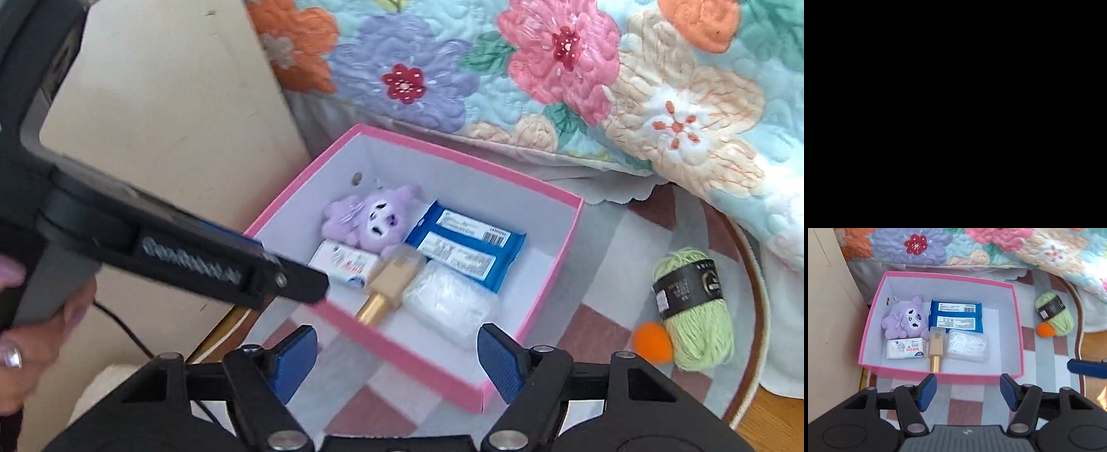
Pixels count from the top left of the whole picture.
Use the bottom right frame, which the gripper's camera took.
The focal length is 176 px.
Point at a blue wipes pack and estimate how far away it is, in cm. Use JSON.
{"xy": [956, 316], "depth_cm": 40.2}
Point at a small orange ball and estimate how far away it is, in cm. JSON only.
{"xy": [1045, 330], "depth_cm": 41.6}
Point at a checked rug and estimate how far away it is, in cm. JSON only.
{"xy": [964, 410], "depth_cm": 33.6}
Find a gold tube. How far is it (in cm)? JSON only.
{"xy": [936, 349], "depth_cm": 34.6}
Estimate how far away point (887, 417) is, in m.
0.301
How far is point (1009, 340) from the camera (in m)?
0.356
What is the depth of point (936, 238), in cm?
29.8
